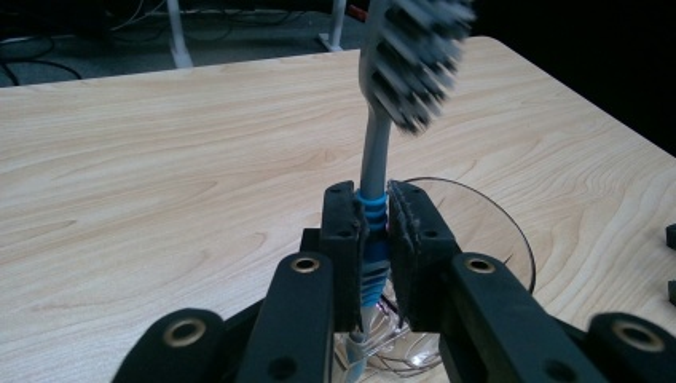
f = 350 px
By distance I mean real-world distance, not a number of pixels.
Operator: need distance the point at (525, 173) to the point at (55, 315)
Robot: Around 16 inches, point to point.
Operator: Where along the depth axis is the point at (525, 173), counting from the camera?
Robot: The point at (525, 173) sits about 14 inches away.
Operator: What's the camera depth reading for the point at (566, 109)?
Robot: It's roughly 19 inches from the lens.
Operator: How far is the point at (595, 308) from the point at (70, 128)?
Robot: Around 18 inches.
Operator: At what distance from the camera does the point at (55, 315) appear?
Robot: About 8 inches from the camera.
